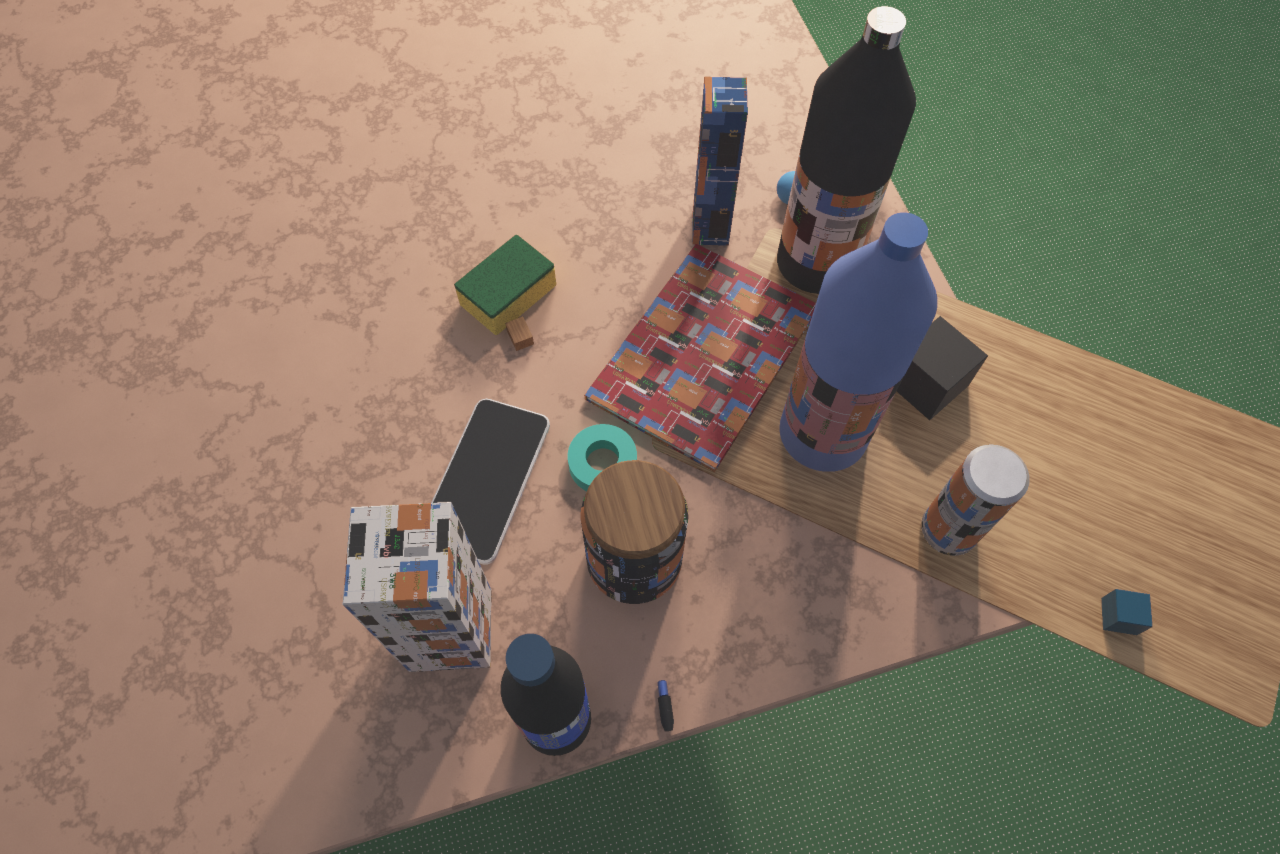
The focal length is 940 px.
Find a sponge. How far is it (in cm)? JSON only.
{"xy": [506, 284], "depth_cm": 95.7}
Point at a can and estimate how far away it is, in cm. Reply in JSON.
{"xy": [975, 499], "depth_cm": 75.9}
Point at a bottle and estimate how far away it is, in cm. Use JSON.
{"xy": [847, 152], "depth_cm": 81.1}
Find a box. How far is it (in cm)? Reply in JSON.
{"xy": [719, 158], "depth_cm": 90.6}
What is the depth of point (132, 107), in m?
1.113
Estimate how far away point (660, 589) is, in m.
0.824
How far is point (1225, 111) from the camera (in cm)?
233.7
